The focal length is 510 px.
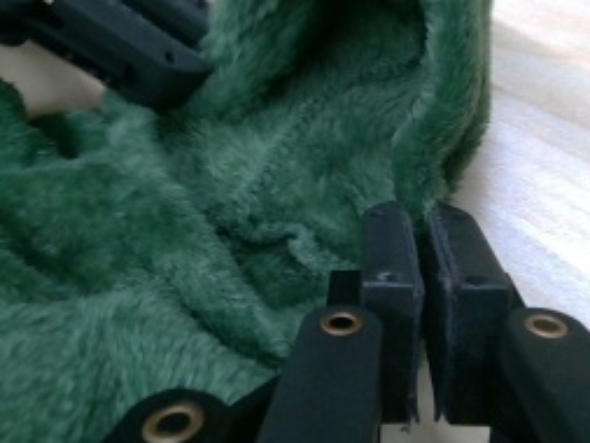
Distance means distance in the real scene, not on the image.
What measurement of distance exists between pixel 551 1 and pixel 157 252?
0.449 feet

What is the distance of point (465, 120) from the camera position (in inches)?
3.74

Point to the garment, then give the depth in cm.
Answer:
(103, 276), 12.0 cm

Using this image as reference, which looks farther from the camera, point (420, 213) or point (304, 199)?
point (304, 199)

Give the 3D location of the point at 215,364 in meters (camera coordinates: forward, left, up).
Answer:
(0.097, 0.014, -0.026)

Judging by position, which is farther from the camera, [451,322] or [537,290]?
[537,290]

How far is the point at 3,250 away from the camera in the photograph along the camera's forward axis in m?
0.110

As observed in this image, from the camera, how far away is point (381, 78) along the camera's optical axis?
0.126 metres

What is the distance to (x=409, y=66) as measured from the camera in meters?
0.122

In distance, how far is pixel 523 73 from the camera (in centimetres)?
14.1

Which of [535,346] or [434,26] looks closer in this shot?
[535,346]

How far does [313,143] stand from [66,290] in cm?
6.5

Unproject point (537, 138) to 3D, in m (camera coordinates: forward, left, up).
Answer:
(0.133, -0.068, 0.023)

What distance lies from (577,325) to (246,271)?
0.079m

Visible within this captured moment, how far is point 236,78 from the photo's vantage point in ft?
0.450

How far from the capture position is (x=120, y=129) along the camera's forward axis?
0.458ft

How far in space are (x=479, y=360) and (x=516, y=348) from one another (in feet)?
0.035

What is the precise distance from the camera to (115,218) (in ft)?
0.411
